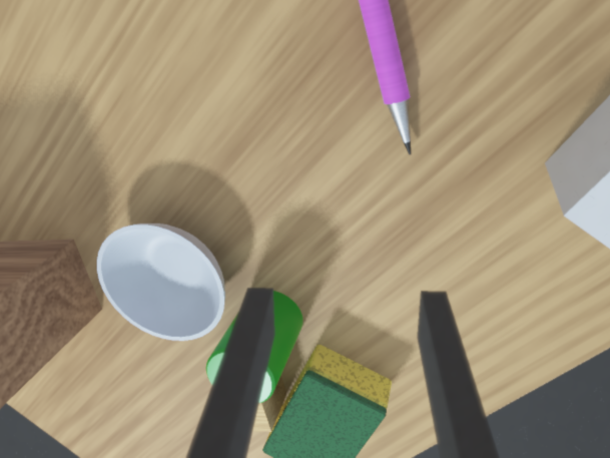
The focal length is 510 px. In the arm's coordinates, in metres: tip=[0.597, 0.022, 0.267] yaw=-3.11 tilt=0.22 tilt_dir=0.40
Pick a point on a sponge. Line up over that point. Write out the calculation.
Sponge: at (330, 409)
Going straight down, the gripper lands at: (416, 105)
Offset right in the image ≈ -0.039 m
Offset up in the image ≈ -0.199 m
Image right, in the arm's axes = (cos(yaw), sin(yaw)) = (cos(-3.11), sin(-3.11)) = (-1.000, -0.032)
Image up, in the arm's axes = (-sin(yaw), cos(yaw)) = (0.032, -1.000)
Move = offset right · image right + offset up · image up = -0.039 · (-1.000, -0.032) + (-0.199) · (0.032, -1.000) = (0.033, 0.200) m
Goal = tip + move = (0.597, 0.022) + (0.033, 0.200) = (0.630, 0.222) m
Distance to move = √(0.033² + 0.200²) = 0.203 m
Already lined up (within 0.02 m)? 0.203 ≥ 0.02, so no
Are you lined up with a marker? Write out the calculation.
Marker: at (380, 29)
Going straight down, the gripper lands at: (416, 105)
Offset right in the image ≈ -0.020 m
Offset up in the image ≈ 0.040 m
Image right, in the arm's axes = (cos(yaw), sin(yaw)) = (cos(-3.11), sin(-3.11)) = (-1.000, -0.032)
Image up, in the arm's axes = (-sin(yaw), cos(yaw)) = (0.032, -1.000)
Move = offset right · image right + offset up · image up = -0.020 · (-1.000, -0.032) + 0.040 · (0.032, -1.000) = (0.021, -0.039) m
Goal = tip + move = (0.597, 0.022) + (0.021, -0.039) = (0.618, -0.017) m
Distance to move = √(0.021² + (-0.039)²) = 0.044 m
Lined up (within 0.02 m)? 0.044 ≥ 0.02, so no
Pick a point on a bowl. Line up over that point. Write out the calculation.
Bowl: at (162, 281)
Going straight down, the gripper lands at: (416, 105)
Offset right in the image ≈ -0.166 m
Offset up in the image ≈ -0.137 m
Image right, in the arm's axes = (cos(yaw), sin(yaw)) = (cos(-3.11), sin(-3.11)) = (-1.000, -0.032)
Image up, in the arm's axes = (-sin(yaw), cos(yaw)) = (0.032, -1.000)
Move = offset right · image right + offset up · image up = -0.166 · (-1.000, -0.032) + (-0.137) · (0.032, -1.000) = (0.162, 0.142) m
Goal = tip + move = (0.597, 0.022) + (0.162, 0.142) = (0.759, 0.164) m
Distance to move = √(0.162² + 0.142²) = 0.215 m
Already lined up (within 0.02 m)? 0.215 ≥ 0.02, so no
